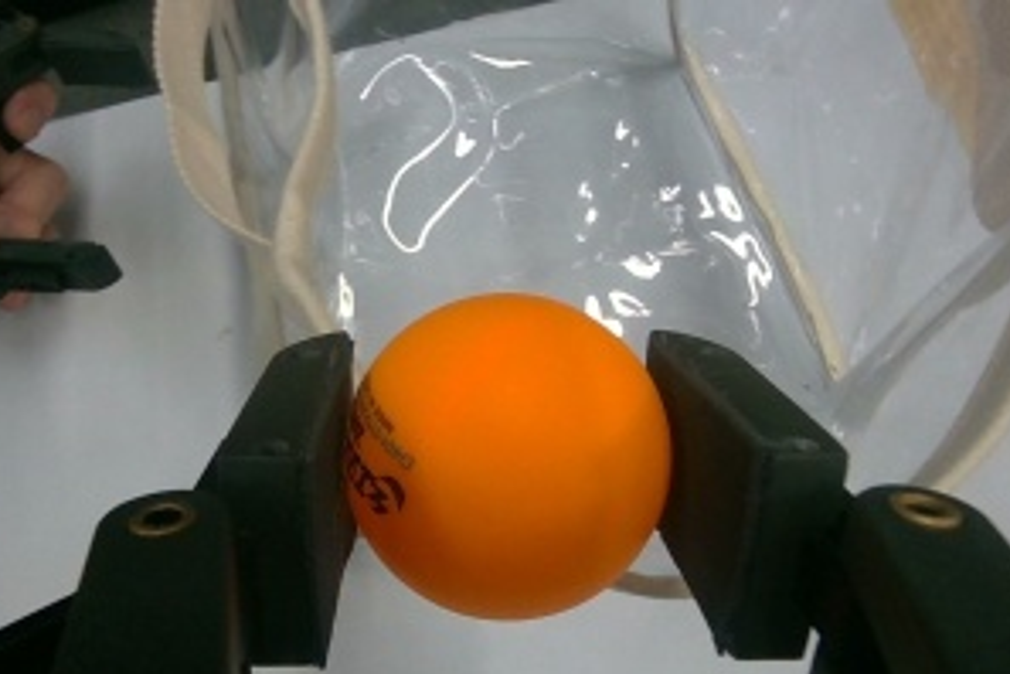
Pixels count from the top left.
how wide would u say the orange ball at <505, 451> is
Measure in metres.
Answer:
~0.040 m
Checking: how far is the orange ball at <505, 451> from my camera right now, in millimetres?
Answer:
~86 mm
